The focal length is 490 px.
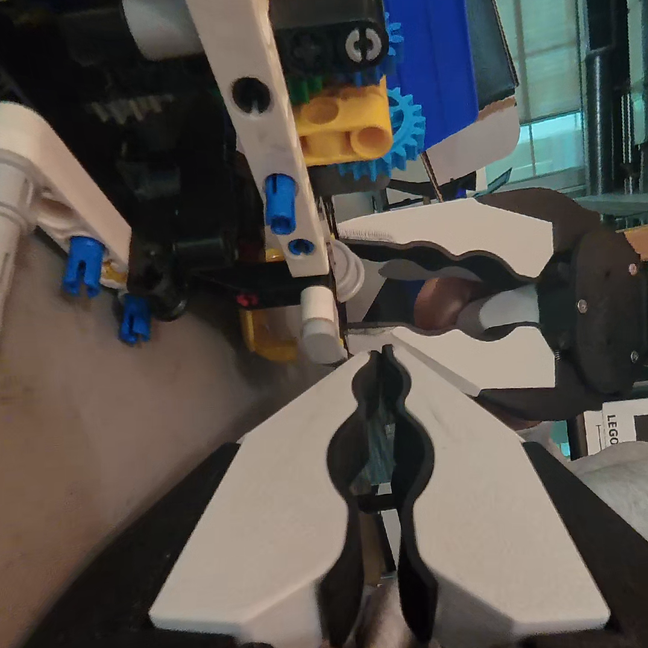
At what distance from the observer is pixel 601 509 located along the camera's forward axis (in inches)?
2.81

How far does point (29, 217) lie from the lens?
76 mm

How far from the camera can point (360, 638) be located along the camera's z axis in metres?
0.176

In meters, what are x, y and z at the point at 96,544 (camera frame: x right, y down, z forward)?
(-0.037, 0.038, 0.082)

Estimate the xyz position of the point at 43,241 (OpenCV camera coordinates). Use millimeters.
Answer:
(-45, -12, 91)

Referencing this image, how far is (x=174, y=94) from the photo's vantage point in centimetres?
8.7

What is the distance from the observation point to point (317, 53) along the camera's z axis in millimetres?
81

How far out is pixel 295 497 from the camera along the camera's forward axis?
81 mm

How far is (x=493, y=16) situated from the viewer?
39.4cm

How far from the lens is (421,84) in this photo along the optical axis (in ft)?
1.241

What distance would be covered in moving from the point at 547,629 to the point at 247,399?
107 millimetres

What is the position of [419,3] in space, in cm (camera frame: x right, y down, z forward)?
(7.2, -21.0, 36.4)

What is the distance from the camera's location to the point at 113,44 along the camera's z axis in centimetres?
7.8
